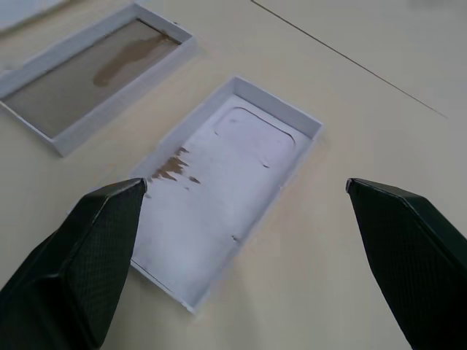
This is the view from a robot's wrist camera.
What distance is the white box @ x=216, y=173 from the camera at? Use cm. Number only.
23.9
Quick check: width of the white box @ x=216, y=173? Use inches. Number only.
3.9
